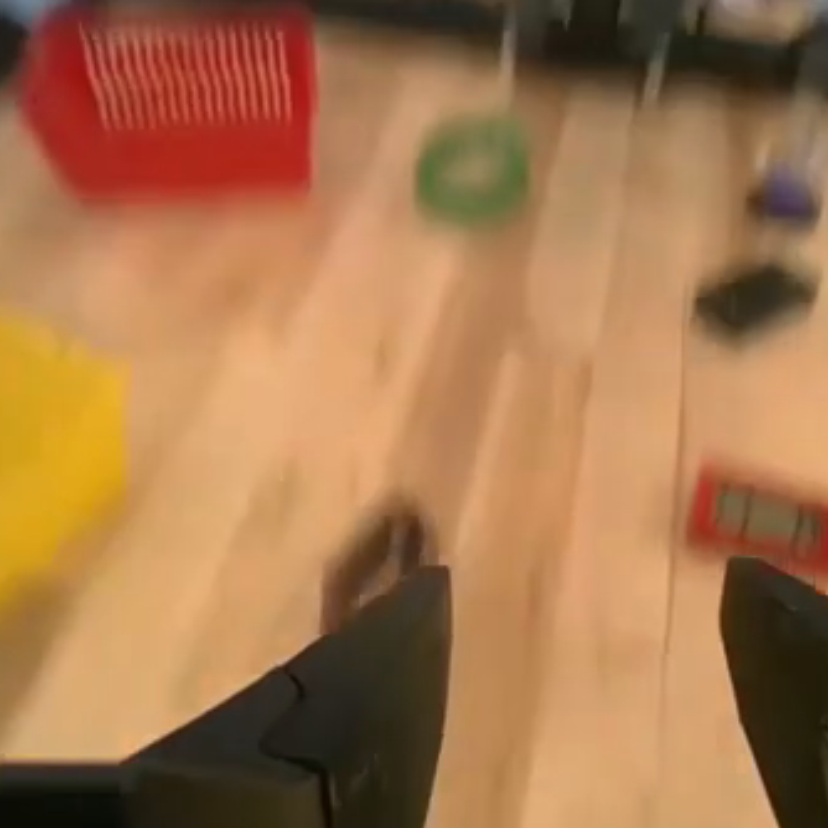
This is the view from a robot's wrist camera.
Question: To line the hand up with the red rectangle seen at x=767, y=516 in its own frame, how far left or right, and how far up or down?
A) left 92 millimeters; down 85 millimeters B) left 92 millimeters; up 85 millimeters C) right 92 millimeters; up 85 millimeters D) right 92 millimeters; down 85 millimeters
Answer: D

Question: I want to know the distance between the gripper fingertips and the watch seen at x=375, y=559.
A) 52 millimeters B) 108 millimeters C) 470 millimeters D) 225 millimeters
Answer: D

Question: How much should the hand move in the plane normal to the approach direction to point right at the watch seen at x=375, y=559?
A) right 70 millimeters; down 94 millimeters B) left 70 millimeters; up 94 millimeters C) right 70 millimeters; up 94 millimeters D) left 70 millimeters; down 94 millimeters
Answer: D

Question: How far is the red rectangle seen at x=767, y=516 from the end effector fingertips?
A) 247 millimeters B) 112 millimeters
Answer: A

